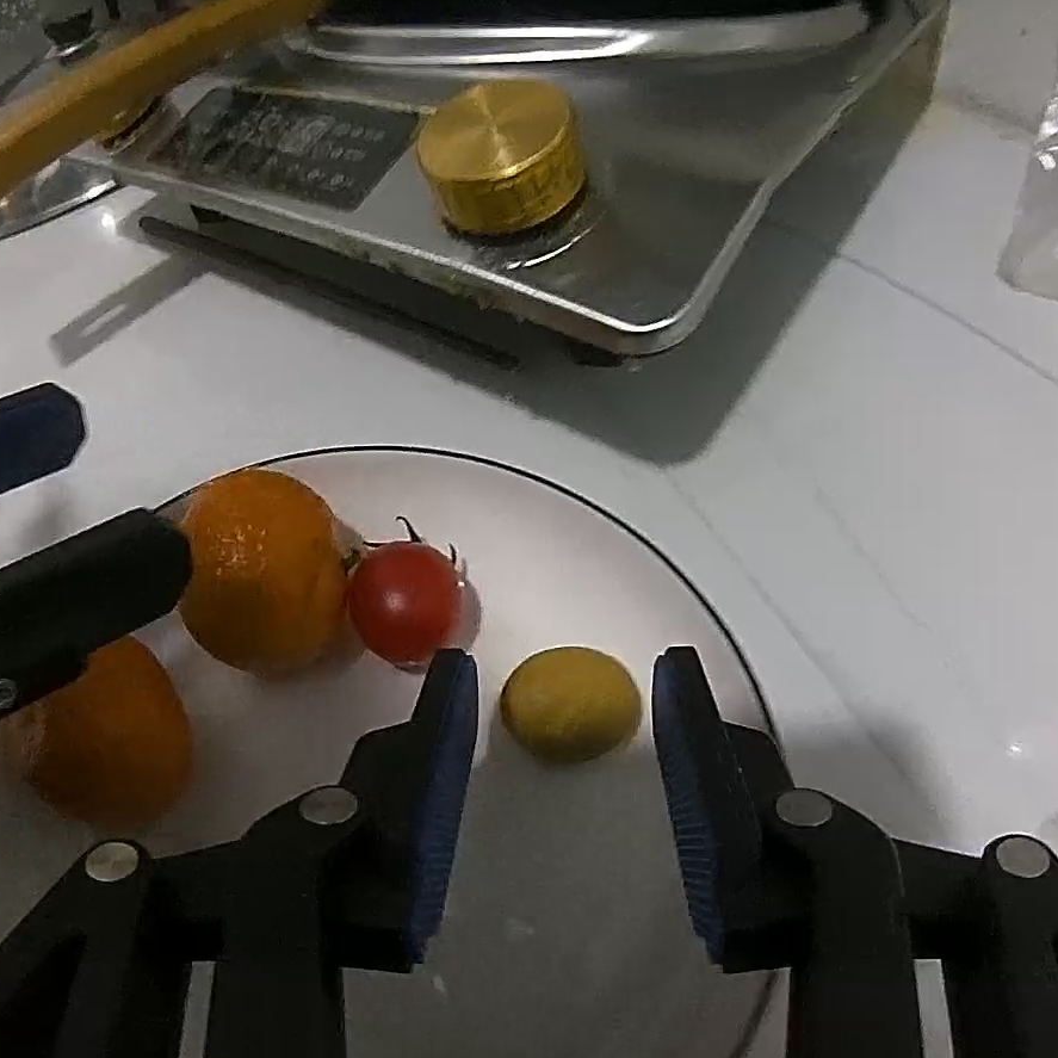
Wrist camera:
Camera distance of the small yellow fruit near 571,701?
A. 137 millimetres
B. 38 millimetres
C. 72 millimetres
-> A.
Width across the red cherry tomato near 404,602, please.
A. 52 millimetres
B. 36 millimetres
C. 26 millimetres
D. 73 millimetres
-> C.
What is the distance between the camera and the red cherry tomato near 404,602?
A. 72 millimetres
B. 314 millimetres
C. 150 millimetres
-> C.
